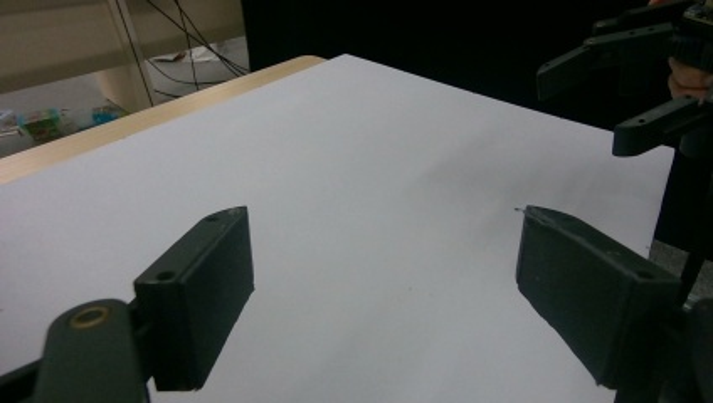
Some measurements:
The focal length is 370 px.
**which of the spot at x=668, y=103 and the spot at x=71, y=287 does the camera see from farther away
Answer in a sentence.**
In terms of distance to the camera, between the spot at x=668, y=103 and the spot at x=71, y=287 the larger belongs to the spot at x=71, y=287.

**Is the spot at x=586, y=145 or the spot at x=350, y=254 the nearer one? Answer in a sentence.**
For the spot at x=586, y=145 versus the spot at x=350, y=254, closer to the camera is the spot at x=350, y=254.

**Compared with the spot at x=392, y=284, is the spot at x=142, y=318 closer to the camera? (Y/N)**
Y

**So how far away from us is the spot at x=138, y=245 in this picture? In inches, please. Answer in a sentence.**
The scene depth at the spot at x=138, y=245 is 11.5 inches.

